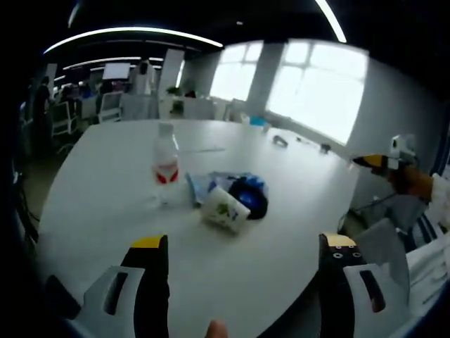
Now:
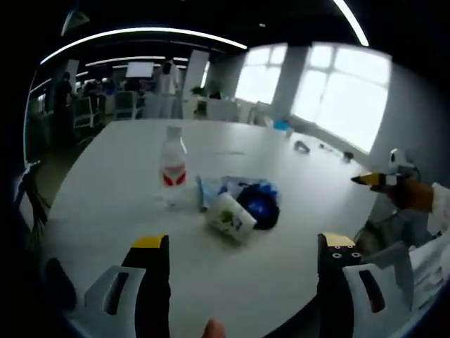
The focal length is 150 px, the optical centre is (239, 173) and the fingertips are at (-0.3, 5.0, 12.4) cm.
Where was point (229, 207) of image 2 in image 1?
[224, 199]
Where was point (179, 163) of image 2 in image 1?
[172, 161]
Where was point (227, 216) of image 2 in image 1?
[223, 208]
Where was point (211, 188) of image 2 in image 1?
[201, 184]
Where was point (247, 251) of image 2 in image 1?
[242, 241]
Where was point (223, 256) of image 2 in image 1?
[220, 247]
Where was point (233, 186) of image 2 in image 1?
[222, 181]
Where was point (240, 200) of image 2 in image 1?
[232, 192]
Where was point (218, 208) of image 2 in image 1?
[212, 201]
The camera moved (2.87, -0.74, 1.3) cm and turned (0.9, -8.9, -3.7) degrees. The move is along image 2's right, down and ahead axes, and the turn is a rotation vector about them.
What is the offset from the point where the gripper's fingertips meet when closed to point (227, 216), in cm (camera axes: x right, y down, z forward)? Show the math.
Same point in image 1: (223, 208)
Lens distortion: small
Without the rotation = (223, 208) rotated by (-0.9, 8.9, 3.7) degrees = (244, 210)
Shift in x = 244 - 227 = 17 px
Pixels from centre = 244 - 239 = 5 px
Depth = (focal length × move right - pixels from centre × move ahead) / shift = (150 × 2.87 - 5 × 1.3) / 17 = (430.5 - 6.5) / 17 = 424 / 17 = 24.9 cm
Right of the camera ≈ -2.0 cm
Down from the camera ≈ 7.4 cm
Offset = (right, down, depth) - fingertips = (-2.0, 7.4, 24.9) - (-0.3, 5.0, 12.4) = (-1.7, 2.4, 12.5) cm
Between the fingers? no
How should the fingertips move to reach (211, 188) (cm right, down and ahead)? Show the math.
Same point in image 1: (201, 184)
Lens distortion: too large to triangulate
Depth ≈ 38.2 cm
Right of the camera = (x - centre x) × depth / focal length = (211 - 239) × 38.2 / 150 = -7.1 cm
Down from the camera = (y - centre y) × depth / focal length = (188 - 173) × 38.2 / 150 = 3.8 cm
Offset = (right, down, depth) - fingertips = (-7.1, 3.8, 38.2) - (-0.3, 5.0, 12.4) = (-6.8, -1.2, 25.8) cm
Between the fingers? no
